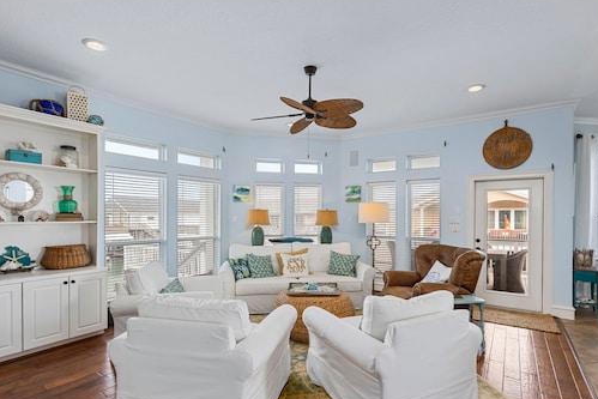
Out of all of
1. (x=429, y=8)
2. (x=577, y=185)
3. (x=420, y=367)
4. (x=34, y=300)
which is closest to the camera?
(x=420, y=367)

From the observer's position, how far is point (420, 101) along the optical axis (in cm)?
467

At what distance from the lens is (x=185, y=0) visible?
2.58m

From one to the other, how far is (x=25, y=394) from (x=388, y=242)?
513cm

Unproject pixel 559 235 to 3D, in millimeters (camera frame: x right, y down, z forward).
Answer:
(3504, 490, 4562)

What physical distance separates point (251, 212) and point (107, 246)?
2048 millimetres

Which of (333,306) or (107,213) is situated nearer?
(333,306)

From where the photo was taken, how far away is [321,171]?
21.4ft

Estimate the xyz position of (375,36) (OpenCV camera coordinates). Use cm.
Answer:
(66, -138, 301)

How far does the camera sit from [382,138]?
6.16 m

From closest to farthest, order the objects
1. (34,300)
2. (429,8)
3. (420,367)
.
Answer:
1. (420,367)
2. (429,8)
3. (34,300)

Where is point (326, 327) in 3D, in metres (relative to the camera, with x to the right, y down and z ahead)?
(0.19, 0.88, 2.32)

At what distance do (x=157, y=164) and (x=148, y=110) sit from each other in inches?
29.8

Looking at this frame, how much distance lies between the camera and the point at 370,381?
6.52 feet

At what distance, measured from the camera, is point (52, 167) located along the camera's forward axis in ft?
12.3

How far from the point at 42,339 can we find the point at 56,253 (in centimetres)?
89

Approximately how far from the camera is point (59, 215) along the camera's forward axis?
385cm

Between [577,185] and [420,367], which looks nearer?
[420,367]

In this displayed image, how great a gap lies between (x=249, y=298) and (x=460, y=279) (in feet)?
8.67

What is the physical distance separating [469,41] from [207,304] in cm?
303

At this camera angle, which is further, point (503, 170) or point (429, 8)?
point (503, 170)

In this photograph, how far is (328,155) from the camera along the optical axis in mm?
6540

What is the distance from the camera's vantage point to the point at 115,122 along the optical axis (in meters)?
4.64
